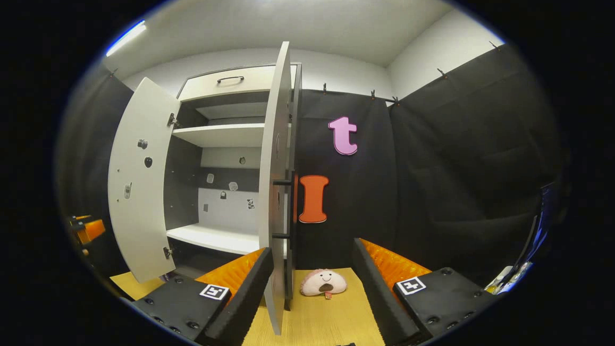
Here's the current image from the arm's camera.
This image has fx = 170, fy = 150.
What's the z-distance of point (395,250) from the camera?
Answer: 0.879m
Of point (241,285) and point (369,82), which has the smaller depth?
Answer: point (241,285)
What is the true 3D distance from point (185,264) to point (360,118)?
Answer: 1.380m
